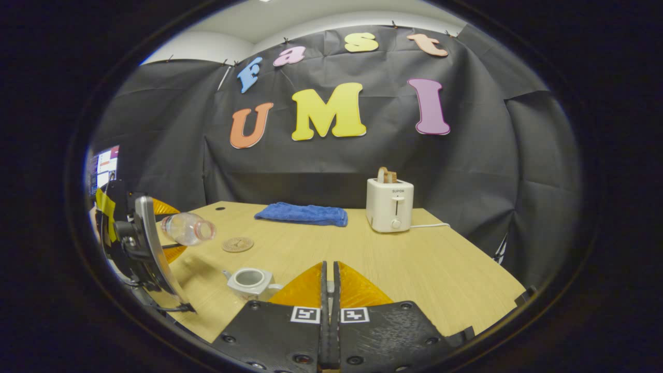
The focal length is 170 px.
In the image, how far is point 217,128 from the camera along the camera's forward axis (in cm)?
87.0

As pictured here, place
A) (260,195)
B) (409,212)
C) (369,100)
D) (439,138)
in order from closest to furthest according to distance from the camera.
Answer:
1. (409,212)
2. (439,138)
3. (369,100)
4. (260,195)

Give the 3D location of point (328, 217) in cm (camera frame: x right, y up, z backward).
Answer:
(-1.7, -10.8, -58.5)

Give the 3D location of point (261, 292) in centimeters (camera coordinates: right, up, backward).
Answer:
(-9.3, -14.8, -15.9)

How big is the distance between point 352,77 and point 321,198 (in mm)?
703

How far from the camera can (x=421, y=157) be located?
1.968 ft

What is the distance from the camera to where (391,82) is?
0.568 m

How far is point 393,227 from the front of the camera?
0.456m

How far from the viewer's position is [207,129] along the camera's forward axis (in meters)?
0.875

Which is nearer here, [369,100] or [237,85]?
[369,100]

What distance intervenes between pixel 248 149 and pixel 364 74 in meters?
0.775

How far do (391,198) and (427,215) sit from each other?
284 mm

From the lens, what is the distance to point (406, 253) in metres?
0.345

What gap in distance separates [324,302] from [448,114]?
0.773m

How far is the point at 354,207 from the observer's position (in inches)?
29.06

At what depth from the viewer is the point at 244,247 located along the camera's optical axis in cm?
36.5

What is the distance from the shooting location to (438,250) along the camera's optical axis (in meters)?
0.328

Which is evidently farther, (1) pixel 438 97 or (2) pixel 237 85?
(2) pixel 237 85

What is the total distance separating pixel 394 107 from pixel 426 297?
73.0 centimetres

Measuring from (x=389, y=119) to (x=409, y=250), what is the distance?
22.35 inches

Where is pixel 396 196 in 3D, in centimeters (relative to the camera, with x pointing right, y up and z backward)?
(18.0, -1.8, -44.7)

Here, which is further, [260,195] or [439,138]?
[260,195]

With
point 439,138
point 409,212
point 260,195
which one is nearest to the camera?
point 409,212
